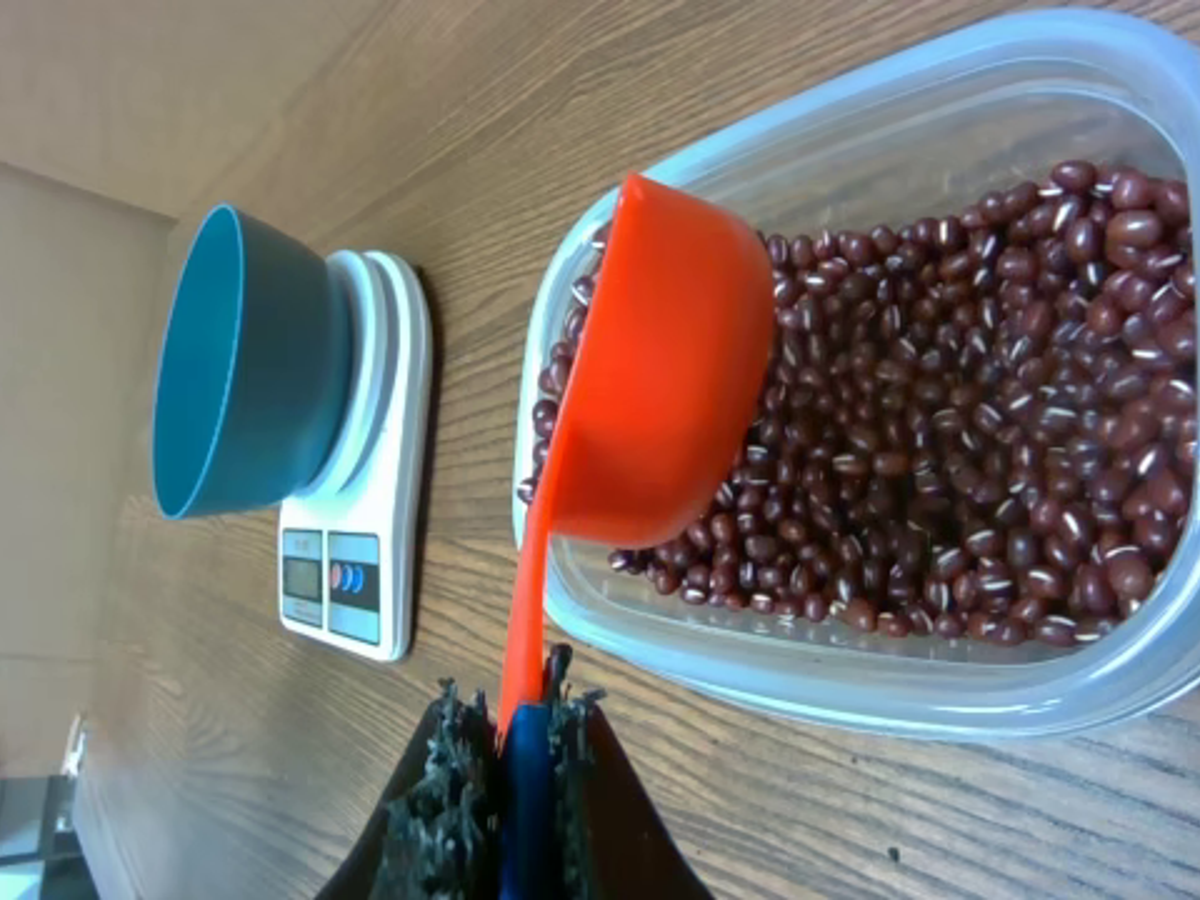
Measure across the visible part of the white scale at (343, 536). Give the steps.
Physical size ≈ 20.8 cm
Edges: (339, 645), (370, 253)
Size in the image = sqrt((370 - 339)^2 + (645 - 253)^2) = 393 px
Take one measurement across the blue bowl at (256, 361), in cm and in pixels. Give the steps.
Physical size ≈ 13.8 cm
Edges: (234, 510), (274, 231)
Size in the image = sqrt((274 - 234)^2 + (510 - 231)^2) = 282 px
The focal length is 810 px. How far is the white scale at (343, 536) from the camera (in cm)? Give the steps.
Distance from the camera = focal length * physical size / size in the image = 810 * 20.8 / 393 = 42.9 cm
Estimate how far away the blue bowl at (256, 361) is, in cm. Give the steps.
Distance from the camera = focal length * physical size / size in the image = 810 * 13.8 / 282 = 39.6 cm
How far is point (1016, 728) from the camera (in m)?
0.114
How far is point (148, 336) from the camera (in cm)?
111.3
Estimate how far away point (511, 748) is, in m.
0.079
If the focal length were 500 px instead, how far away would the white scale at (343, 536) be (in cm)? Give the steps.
Distance from the camera = focal length * physical size / size in the image = 500 * 20.8 / 393 = 26.5 cm
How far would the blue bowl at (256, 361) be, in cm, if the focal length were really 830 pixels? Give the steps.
Distance from the camera = focal length * physical size / size in the image = 830 * 13.8 / 282 = 40.6 cm
